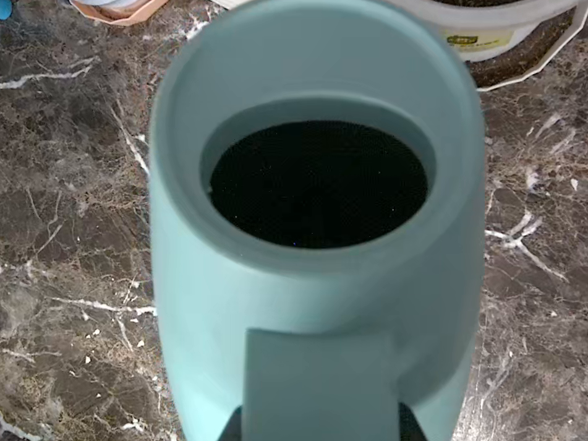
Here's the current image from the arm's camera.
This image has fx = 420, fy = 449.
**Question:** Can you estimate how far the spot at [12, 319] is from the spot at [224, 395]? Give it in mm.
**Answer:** 513

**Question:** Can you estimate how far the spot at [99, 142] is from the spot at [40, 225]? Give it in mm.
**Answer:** 115

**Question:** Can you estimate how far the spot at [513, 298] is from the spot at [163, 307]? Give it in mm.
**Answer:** 313

